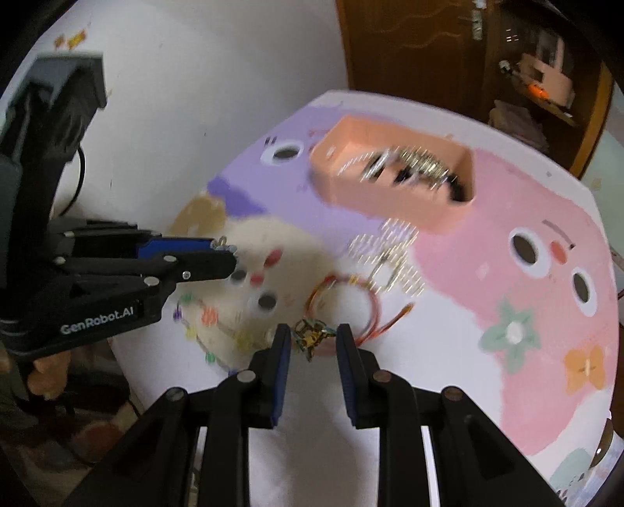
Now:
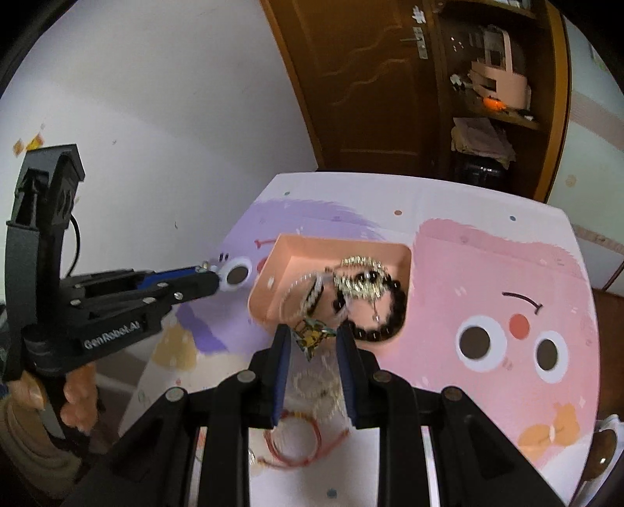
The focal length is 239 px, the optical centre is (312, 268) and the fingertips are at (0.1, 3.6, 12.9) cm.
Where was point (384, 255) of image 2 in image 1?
[445, 152]
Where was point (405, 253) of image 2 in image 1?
[465, 155]
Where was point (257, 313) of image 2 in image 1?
[316, 171]
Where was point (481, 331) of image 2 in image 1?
[529, 241]
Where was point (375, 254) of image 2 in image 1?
[436, 150]
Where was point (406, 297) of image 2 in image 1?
[466, 186]
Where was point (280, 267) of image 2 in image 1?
[341, 142]
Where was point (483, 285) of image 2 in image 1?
[528, 208]
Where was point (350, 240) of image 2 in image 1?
[415, 131]
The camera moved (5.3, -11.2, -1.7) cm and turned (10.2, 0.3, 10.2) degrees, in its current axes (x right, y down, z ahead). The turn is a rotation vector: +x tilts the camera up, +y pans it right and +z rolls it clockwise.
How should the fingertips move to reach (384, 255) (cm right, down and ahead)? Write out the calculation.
Match in image 1: (445, 152)
Lens distortion: too large to triangulate
Estimated depth: about 28.7 cm
Right of the camera: about 8.9 cm
Down from the camera: about -1.7 cm
Offset = (right, down, depth) - fingertips = (8.9, -1.7, 28.7) - (0.1, 3.6, 12.9) = (8.8, -5.3, 15.8) cm
If I closed now, would that point be between the fingertips? no
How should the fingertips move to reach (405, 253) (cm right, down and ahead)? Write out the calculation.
Match in image 1: (465, 155)
Lens distortion: too large to triangulate
Estimated depth: about 26.5 cm
Right of the camera: about 10.9 cm
Down from the camera: about -1.8 cm
Offset = (right, down, depth) - fingertips = (10.9, -1.8, 26.5) - (0.1, 3.6, 12.9) = (10.8, -5.4, 13.6) cm
If I closed now, would that point be between the fingertips? no
